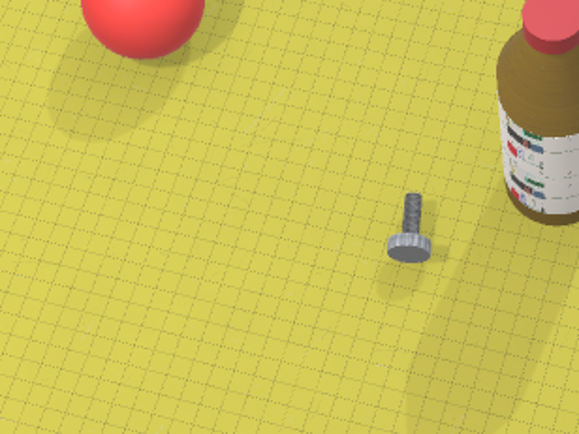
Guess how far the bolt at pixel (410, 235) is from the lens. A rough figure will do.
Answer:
101 cm
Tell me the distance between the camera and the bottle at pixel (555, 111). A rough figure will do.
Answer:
92 cm
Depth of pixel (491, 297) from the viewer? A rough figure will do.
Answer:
102 cm
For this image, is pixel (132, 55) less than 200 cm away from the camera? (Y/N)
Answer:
Y
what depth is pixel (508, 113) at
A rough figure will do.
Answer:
94 cm
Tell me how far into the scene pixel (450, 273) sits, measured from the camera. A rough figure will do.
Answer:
103 cm
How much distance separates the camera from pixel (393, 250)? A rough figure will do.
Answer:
102 cm
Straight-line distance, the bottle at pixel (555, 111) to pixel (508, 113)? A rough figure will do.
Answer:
3 cm
